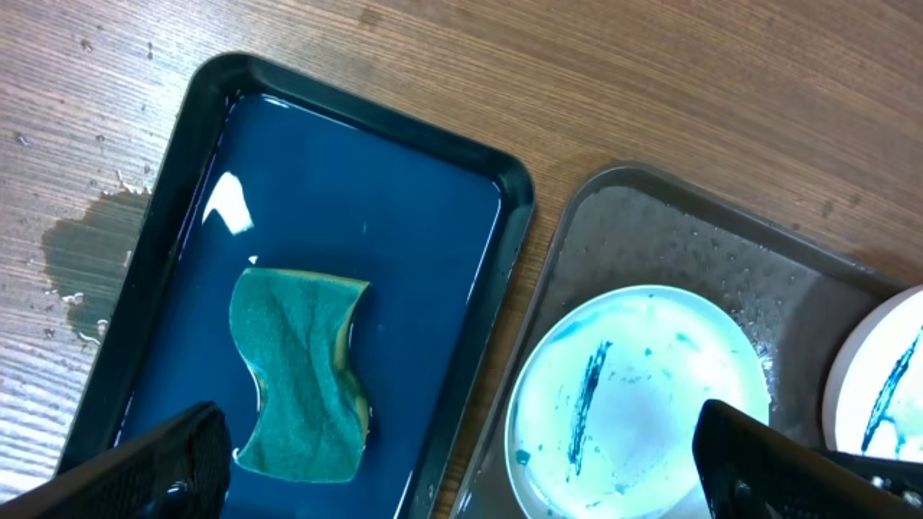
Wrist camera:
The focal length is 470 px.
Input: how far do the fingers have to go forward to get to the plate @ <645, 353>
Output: Around 18.6 centimeters forward.
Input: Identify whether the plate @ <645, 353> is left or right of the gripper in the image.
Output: Hmm, right.
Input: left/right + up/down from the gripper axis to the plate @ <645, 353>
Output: Go 12.4 centimeters right and 12.4 centimeters down.
